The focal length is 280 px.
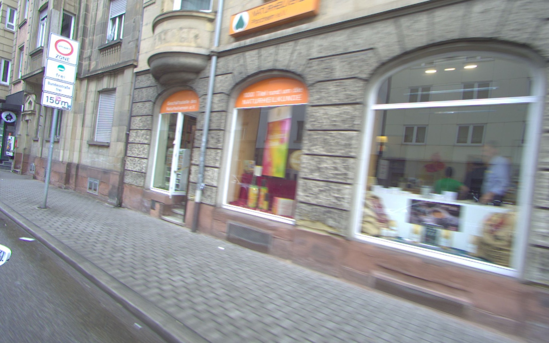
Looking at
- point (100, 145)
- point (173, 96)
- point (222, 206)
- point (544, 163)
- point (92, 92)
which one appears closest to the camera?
point (544, 163)

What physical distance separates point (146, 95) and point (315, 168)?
5.76 metres

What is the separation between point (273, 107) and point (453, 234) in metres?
3.58

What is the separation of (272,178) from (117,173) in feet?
16.9

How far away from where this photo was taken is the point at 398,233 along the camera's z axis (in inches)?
174

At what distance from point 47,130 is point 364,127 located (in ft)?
45.4

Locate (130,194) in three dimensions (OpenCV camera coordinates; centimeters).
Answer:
(-412, 43, 800)

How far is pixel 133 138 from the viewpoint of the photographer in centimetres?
815

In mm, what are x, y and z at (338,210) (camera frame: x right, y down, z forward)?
(948, 454, 4230)

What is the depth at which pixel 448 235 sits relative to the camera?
3.86 m

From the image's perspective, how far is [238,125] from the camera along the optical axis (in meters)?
6.25

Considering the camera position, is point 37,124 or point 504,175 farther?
point 37,124

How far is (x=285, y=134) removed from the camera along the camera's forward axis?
17.6 feet

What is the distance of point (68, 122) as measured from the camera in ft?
35.4

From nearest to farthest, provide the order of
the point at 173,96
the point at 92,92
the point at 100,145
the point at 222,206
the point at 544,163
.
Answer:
the point at 544,163 → the point at 222,206 → the point at 173,96 → the point at 100,145 → the point at 92,92

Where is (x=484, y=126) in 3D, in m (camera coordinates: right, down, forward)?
(5.34, -1.29, 7.20)

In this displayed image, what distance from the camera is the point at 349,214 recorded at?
4.17m

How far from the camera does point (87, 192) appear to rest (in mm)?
9758

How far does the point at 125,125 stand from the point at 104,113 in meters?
2.21

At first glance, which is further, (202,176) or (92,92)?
(92,92)

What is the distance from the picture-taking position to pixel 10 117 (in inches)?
606

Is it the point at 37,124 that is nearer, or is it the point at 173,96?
the point at 173,96

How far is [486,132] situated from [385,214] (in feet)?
16.0
